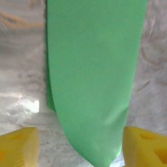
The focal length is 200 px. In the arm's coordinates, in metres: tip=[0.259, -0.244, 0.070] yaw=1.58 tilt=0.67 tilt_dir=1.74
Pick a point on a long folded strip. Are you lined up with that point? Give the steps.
Long folded strip: at (95, 53)
Going straight down, the gripper lands at: (27, 91)
Offset right in the picture ≈ 0.058 m
Offset up in the picture ≈ 0.016 m
Picture right, in the arm's axes = (cos(yaw), sin(yaw)) = (cos(1.58), sin(1.58)) = (-0.009, 1.000)
Picture up, in the arm's axes = (-sin(yaw), cos(yaw)) = (-1.000, -0.009)
Move = offset right × picture right + offset up × picture up = 0.058 × (-0.009, 1.000) + 0.016 × (-1.000, -0.009) = (-0.017, 0.058) m
Target = tip + move = (0.259, -0.244) + (-0.017, 0.058) = (0.242, -0.186) m
Distance to move = √((-0.017)² + 0.058²) = 0.060 m
Lined up (within 0.02 m)? 0.060 ≥ 0.02, so no
